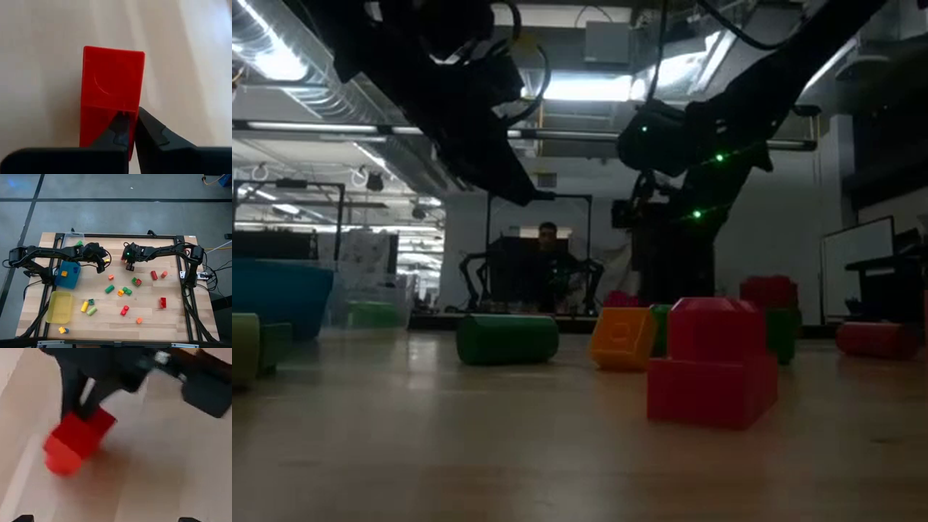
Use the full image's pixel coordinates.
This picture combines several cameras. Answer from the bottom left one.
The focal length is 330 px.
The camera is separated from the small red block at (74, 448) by 24 centimetres.
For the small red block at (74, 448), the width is 3 centimetres.
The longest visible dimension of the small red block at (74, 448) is 7 centimetres.
